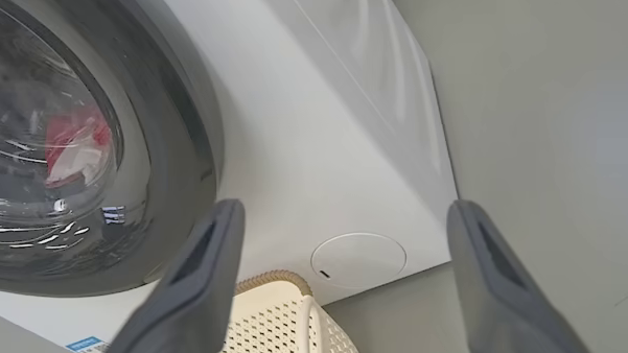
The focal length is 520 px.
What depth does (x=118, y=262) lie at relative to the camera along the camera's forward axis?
52.4 cm

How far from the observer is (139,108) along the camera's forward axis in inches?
14.99

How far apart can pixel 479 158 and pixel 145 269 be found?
0.422 m

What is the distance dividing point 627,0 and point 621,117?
0.715 ft

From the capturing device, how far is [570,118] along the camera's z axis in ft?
2.001

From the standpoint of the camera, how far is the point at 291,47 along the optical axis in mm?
377

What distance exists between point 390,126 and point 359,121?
2.79 inches

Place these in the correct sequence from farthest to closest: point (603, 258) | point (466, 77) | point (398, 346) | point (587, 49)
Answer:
1. point (466, 77)
2. point (587, 49)
3. point (398, 346)
4. point (603, 258)

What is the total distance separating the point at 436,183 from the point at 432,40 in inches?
16.64

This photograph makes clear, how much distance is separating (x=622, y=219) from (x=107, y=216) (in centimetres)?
49.8

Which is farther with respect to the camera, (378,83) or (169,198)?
(378,83)

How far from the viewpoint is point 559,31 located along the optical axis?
71.4 centimetres

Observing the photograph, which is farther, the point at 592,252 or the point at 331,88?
the point at 592,252

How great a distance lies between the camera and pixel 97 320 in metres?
0.680

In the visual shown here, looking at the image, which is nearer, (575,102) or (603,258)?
(603,258)

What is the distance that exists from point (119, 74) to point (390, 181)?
249mm

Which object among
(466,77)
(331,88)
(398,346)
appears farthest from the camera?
(466,77)

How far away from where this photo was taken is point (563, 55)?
0.680m

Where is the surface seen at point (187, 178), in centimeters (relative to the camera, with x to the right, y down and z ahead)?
(-10.3, 0.1, 42.3)

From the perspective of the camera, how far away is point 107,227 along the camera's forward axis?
1.635 ft

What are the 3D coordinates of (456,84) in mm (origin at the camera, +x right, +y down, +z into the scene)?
(220, -142, 781)

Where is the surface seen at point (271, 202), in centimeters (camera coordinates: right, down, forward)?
(-4.1, 2.5, 50.3)

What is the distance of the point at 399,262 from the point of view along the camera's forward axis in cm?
56.9
